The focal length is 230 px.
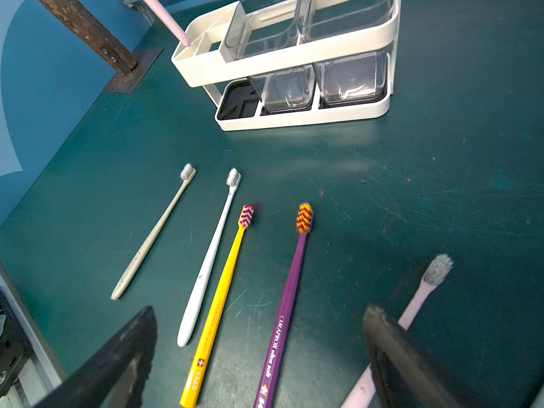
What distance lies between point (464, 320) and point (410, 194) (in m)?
0.096

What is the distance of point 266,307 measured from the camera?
0.220 m

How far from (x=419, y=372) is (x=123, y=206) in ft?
1.304

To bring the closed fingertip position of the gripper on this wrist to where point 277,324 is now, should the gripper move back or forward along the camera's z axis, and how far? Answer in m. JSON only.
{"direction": "forward", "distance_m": 0.107}

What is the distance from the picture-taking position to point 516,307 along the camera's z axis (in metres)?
0.169

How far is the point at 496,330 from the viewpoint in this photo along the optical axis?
0.550 feet

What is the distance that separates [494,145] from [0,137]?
838 millimetres

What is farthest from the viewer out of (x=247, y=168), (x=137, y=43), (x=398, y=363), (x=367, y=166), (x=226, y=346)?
(x=137, y=43)

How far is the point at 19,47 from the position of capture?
44.8cm

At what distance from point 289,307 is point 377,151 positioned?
0.170 m

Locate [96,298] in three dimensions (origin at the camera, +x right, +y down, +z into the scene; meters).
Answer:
(-0.234, 0.117, 0.293)

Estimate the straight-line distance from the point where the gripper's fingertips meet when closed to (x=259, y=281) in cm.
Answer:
13.6

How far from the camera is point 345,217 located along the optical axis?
229 mm

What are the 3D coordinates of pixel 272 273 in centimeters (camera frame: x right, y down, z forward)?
(0.0, 6.3, 23.1)

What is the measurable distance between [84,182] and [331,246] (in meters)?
0.473

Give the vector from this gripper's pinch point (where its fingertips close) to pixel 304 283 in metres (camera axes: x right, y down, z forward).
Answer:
(0.036, 0.022, 0.120)

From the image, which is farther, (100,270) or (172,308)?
(100,270)

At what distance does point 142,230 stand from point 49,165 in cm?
42.5

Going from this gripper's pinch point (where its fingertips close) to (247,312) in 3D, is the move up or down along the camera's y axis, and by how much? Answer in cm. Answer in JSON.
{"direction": "down", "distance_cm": 5.1}

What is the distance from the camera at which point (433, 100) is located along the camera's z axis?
0.248 metres

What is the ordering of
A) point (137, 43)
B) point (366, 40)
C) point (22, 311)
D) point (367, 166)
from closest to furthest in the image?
point (366, 40) < point (367, 166) < point (22, 311) < point (137, 43)

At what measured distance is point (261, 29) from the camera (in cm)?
27.0

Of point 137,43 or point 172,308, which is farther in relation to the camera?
point 137,43

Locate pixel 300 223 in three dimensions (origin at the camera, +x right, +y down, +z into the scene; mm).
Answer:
(27, 17, 226)

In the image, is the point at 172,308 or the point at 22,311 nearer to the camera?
the point at 172,308

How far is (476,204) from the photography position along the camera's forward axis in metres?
0.200

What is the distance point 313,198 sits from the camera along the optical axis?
0.248m
